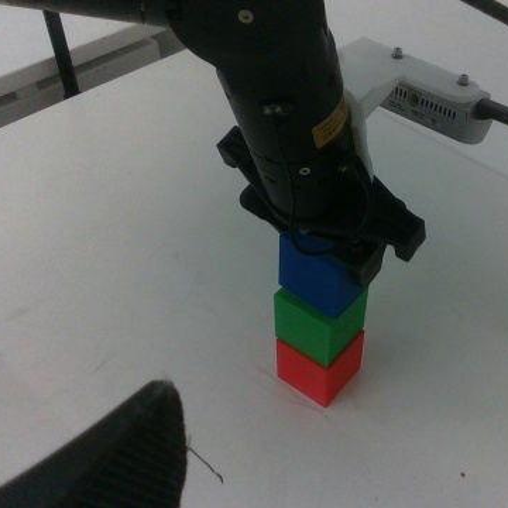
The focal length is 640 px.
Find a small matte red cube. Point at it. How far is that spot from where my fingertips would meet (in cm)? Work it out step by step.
Where the fingertips would meet: at (375, 429), depth ~ 11.9 cm
Small matte red cube: at (319, 381), depth ~ 49.2 cm
Forward = object depth - fingertip depth = 49.2 - 11.9 = 37.3 cm
Right of the fingertips ~ -2.0 cm
Down from the fingertips ~ 6.4 cm
Distance = sqrt(forward**2 + right**2 + down**2) = sqrt(37.3**2 + (-2.0)**2 + 6.4**2) = 37.9 cm
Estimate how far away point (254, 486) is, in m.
0.457
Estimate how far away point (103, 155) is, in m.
0.712
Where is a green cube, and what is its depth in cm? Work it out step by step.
Pixel: (319, 333)
Edge pixels: (275, 328), (361, 328)
Span in the image = 361 - 275 = 86 px
Actual span ~ 6.5 cm
Distance from the camera = focal length * actual span / span in the image = 640 * 6.5 / 86 = 48.4 cm
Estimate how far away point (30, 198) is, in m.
0.654
